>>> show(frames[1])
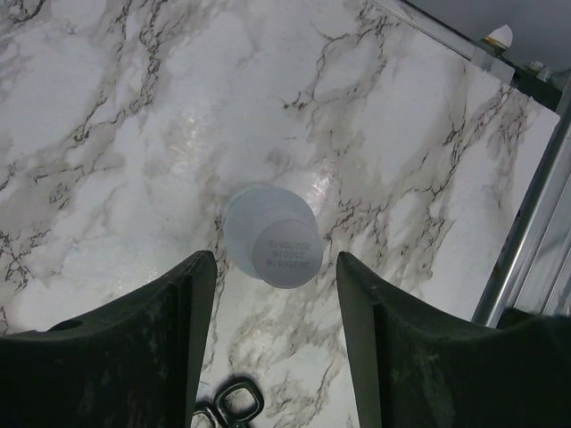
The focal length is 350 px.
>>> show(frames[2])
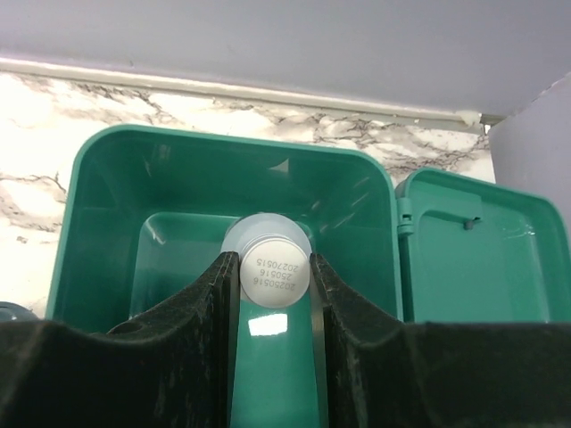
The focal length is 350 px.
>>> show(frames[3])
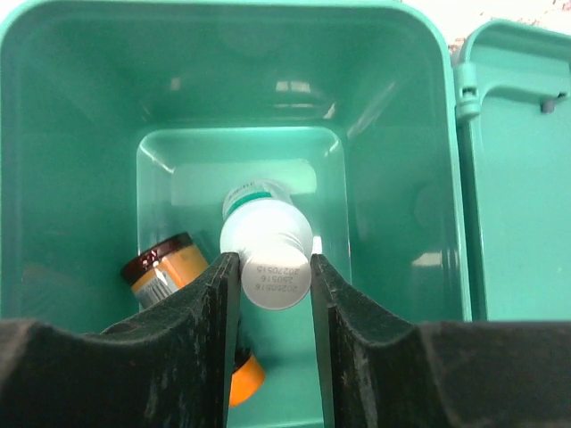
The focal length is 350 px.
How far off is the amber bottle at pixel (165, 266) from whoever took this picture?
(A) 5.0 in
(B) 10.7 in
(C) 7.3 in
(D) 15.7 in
(C)
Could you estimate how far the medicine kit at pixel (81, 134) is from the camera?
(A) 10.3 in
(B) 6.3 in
(B)
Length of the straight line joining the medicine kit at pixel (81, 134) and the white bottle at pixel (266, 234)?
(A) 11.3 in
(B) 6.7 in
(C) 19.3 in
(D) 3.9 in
(D)
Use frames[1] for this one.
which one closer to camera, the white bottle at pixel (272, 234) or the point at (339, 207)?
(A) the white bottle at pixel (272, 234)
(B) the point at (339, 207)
(A)
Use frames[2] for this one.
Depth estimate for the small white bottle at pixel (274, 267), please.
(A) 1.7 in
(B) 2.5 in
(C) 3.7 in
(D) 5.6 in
(D)
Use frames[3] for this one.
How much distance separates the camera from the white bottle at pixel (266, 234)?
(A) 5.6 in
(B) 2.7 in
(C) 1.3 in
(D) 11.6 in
(A)
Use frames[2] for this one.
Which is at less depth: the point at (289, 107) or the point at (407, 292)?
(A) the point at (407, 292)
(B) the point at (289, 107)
(A)
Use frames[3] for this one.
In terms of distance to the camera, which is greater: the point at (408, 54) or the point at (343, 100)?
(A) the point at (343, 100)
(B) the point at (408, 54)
(A)
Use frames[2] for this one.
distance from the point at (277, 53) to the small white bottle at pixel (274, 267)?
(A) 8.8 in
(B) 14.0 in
(A)
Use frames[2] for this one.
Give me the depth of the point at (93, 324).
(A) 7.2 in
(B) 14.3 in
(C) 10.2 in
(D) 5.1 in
(A)
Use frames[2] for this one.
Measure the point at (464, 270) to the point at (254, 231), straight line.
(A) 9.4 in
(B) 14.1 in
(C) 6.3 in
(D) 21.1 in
(C)
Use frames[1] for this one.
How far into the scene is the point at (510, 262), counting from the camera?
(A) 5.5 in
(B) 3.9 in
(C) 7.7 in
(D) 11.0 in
(D)
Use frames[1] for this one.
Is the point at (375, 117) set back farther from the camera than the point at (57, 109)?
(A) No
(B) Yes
(B)
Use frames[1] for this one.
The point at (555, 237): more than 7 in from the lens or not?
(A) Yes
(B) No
(A)
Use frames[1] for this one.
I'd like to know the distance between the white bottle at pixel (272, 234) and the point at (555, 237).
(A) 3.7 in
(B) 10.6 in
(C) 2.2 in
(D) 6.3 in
(B)
